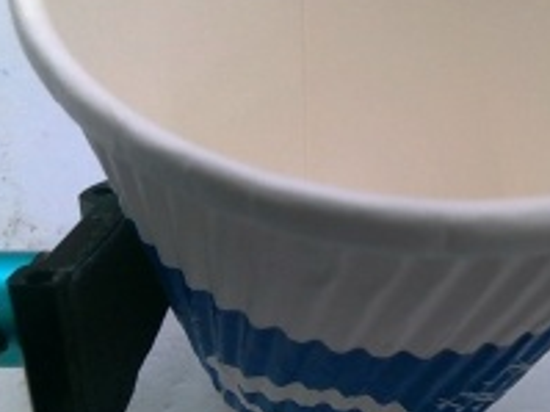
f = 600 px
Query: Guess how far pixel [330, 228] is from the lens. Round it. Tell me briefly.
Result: In camera coordinates, pixel [330, 228] has a depth of 3 cm.
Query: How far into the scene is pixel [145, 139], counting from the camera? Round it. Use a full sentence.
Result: Relative to the camera, pixel [145, 139] sits at a depth of 4 cm.
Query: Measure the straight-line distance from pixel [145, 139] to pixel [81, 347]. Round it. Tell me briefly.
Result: The distance of pixel [145, 139] from pixel [81, 347] is about 5 cm.
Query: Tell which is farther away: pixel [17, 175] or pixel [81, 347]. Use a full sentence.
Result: Depth comparison of pixel [17, 175] and pixel [81, 347]: the farther is pixel [17, 175].
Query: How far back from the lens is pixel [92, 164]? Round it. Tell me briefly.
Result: The scene depth at pixel [92, 164] is 17 cm.
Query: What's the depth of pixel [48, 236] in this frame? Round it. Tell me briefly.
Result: The camera's distance to pixel [48, 236] comes out to 15 cm.
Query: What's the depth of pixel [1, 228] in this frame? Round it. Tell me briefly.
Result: Pixel [1, 228] is at a depth of 15 cm.
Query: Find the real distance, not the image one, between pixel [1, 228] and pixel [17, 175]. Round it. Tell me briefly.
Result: The straight-line distance between pixel [1, 228] and pixel [17, 175] is 2 cm.
